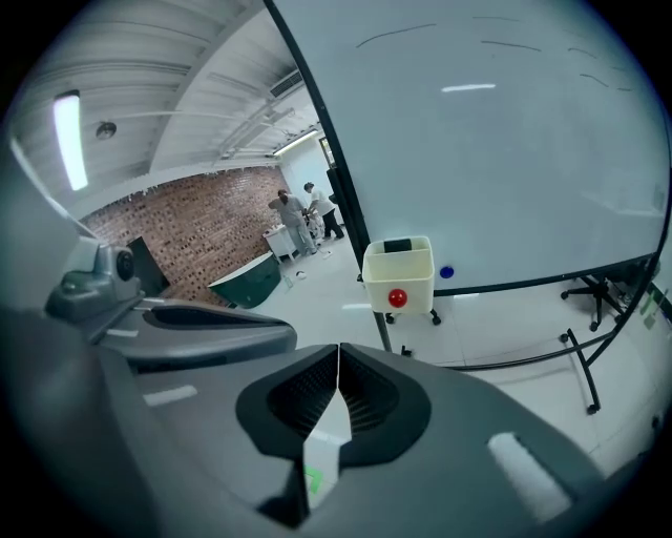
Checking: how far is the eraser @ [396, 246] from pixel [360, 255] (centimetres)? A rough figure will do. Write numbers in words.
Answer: eight centimetres
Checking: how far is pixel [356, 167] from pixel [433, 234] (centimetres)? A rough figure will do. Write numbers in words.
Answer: nineteen centimetres
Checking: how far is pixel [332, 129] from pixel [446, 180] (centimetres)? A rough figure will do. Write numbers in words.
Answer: twenty-two centimetres
